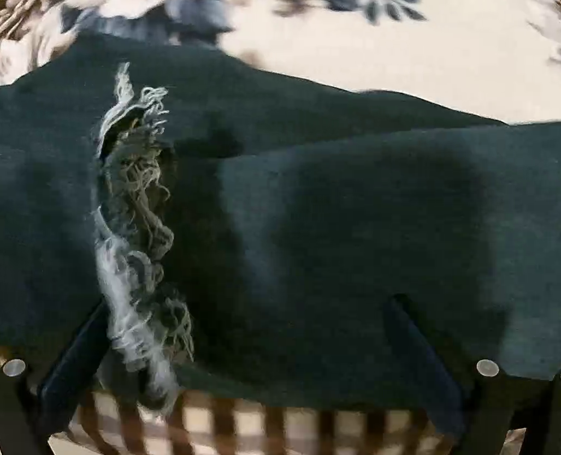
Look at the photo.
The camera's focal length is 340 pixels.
Operator: What's the z-distance of the spot at [444, 5] from the camera? (in millimeters) Return JSON.
Robot: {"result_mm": 196}
Operator: What's the range from the camera to the spot at [441, 51]? (in millimeters) Return JSON.
Robot: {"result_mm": 193}
Operator: In this picture, how far from the camera is the spot at [42, 1]? (in millimeters) Return JSON.
Robot: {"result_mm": 201}
Operator: Tell me the distance from the camera to the spot at [383, 12]. (in millimeters) Return JSON.
Robot: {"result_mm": 197}
Operator: Can you tell how far the spot at [228, 73] is from the camera? (in millimeters) Return JSON.
Robot: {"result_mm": 180}
Operator: distance from camera to the spot at [90, 0]? (in millimeters) Return JSON.
Robot: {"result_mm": 201}
Operator: Tell me the distance from the camera to the spot at [231, 46]. (in millimeters) Return JSON.
Robot: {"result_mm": 196}
Operator: What's the 3D distance the spot at [231, 46] to the spot at [444, 5]? (in millimeters) Return JSON.
Robot: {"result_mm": 174}
